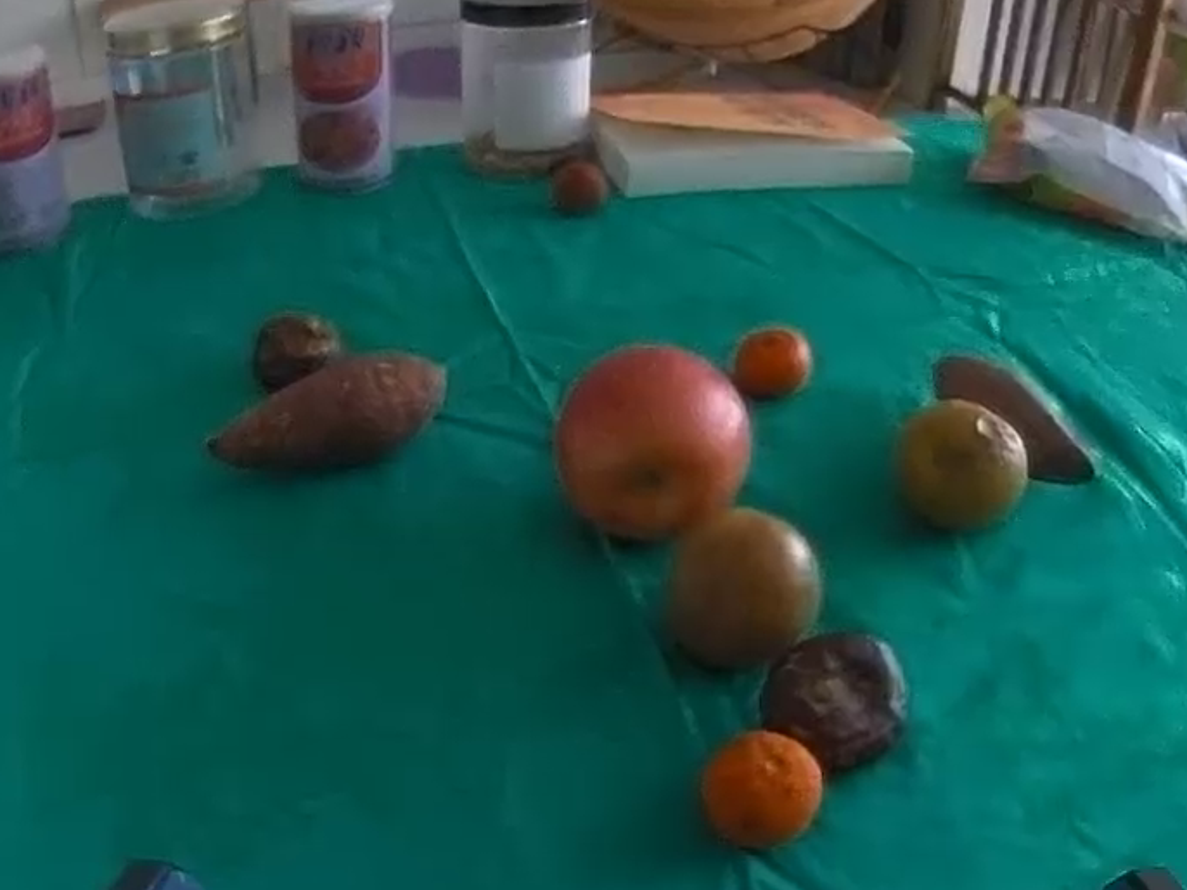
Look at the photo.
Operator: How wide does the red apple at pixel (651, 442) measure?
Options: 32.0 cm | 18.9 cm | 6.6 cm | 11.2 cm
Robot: 6.6 cm
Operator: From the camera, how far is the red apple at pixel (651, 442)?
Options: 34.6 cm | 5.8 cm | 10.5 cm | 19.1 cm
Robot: 34.6 cm
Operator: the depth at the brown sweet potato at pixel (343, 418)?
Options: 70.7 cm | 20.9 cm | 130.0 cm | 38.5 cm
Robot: 38.5 cm
